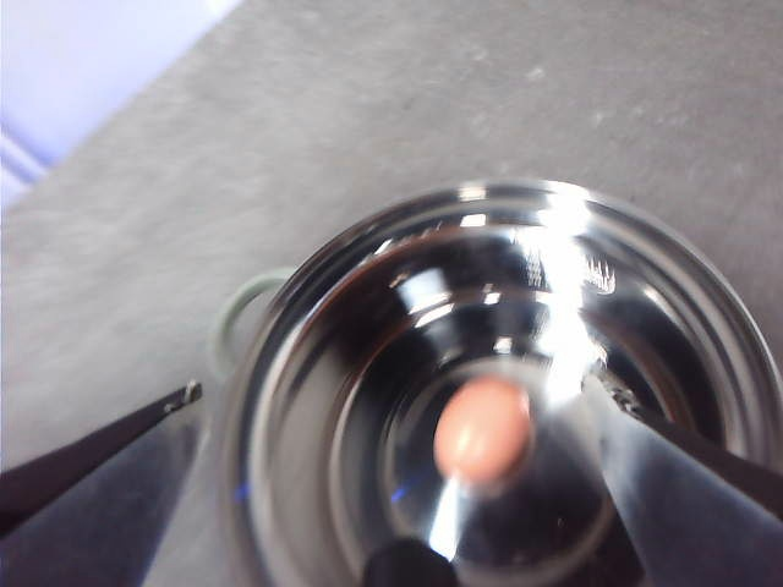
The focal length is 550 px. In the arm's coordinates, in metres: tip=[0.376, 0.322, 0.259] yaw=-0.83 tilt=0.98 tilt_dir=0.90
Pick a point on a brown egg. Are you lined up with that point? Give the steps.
Brown egg: pixel (482, 433)
Spot straight below the gripper: (483, 540)
Error right in the image ≈ 0.008 m
Error up in the image ≈ 0.040 m
Image right, in the arm's axes = (cos(yaw), sin(yaw)) = (cos(-0.83), sin(-0.83)) = (0.675, -0.738)
Image up, in the arm's axes = (-sin(yaw), cos(yaw)) = (0.738, 0.675)
Move = error right * image right + error up * image up = 0.008 * (0.675, -0.738) + 0.040 * (0.738, 0.675) = (0.035, 0.021) m
New position = tip + move = (0.376, 0.322) + (0.035, 0.021) = (0.411, 0.343) m
Length of the move = sqrt(0.035^2 + 0.021^2) = 0.041 m
Lined up (within 0.02 m)? 0.041 >= 0.02, so no
